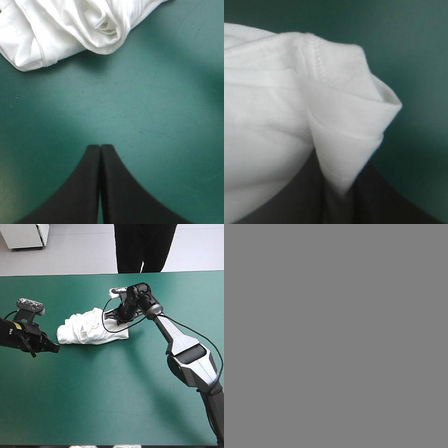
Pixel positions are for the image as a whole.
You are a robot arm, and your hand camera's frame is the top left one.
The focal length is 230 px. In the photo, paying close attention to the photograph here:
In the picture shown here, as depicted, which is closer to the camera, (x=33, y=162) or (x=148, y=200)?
(x=148, y=200)

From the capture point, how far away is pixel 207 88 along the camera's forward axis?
1.135ft

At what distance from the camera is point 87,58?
12.55 inches

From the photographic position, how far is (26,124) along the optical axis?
301 millimetres

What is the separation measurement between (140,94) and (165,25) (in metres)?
0.110

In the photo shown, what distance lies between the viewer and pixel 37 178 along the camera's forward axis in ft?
0.983

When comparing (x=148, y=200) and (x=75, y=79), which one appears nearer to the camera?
(x=148, y=200)

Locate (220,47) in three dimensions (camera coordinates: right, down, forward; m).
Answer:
(0.161, -0.097, 0.352)

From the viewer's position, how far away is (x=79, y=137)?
12.25 inches

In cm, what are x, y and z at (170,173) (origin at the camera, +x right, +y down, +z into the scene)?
(8.0, 8.5, 33.1)

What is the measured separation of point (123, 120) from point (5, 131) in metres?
0.156

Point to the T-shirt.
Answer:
(65, 32)

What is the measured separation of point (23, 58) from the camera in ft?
0.963

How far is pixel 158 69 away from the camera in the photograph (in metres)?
0.336

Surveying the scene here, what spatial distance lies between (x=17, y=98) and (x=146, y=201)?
0.885 ft

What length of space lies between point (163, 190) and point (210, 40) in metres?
0.228

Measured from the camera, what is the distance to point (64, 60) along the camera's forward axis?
31.4 cm

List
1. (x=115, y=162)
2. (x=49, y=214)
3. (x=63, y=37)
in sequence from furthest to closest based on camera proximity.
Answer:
(x=63, y=37) > (x=115, y=162) > (x=49, y=214)
